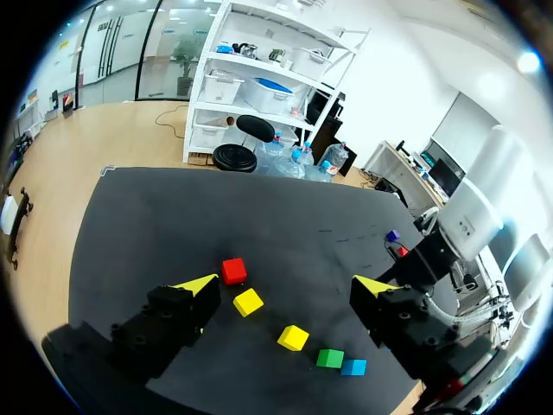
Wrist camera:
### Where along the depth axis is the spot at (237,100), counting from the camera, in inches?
51.7 in.

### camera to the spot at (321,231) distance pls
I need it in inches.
16.6 in.

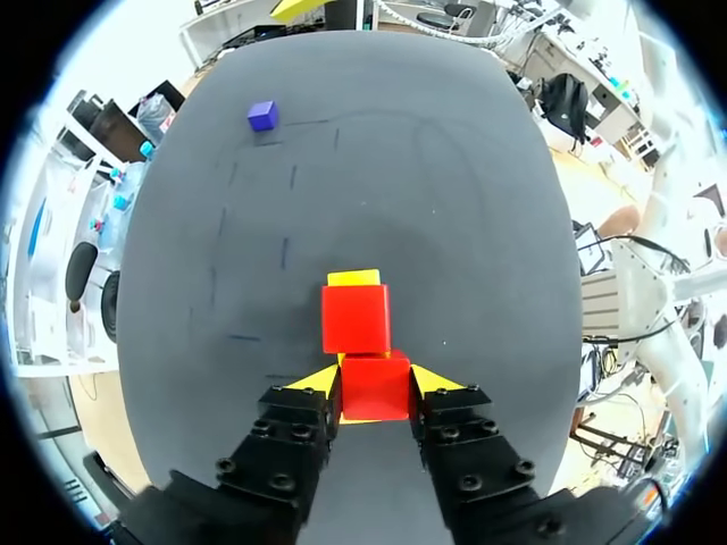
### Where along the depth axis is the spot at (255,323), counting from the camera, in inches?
8.4 in.

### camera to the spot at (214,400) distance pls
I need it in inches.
7.6 in.

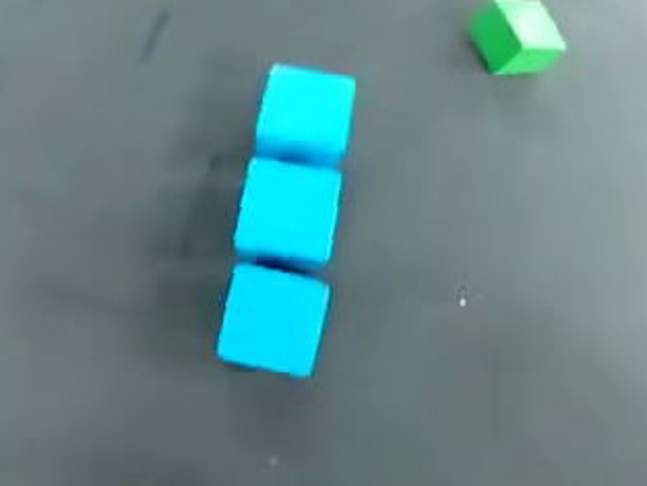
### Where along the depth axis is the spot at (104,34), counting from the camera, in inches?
6.9 in.

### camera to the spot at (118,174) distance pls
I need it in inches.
6.4 in.

